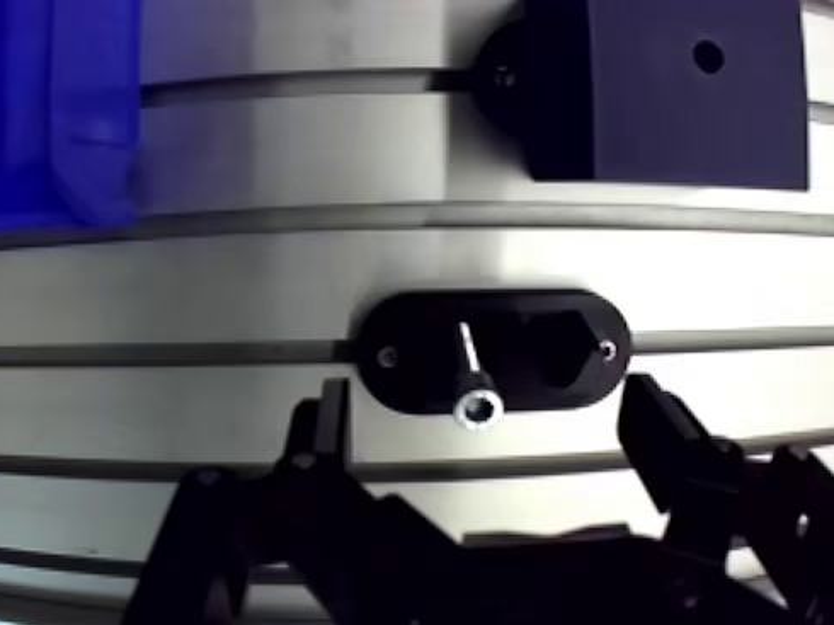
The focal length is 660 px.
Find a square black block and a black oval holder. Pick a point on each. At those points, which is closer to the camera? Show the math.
Square black block: at (669, 94), depth ≈ 15.9 cm
Black oval holder: at (542, 348), depth ≈ 23.1 cm
Compare the depths: 15.9 < 23.1
Closer: square black block
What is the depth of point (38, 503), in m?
0.260
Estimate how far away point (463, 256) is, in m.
0.239
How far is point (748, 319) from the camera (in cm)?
24.3
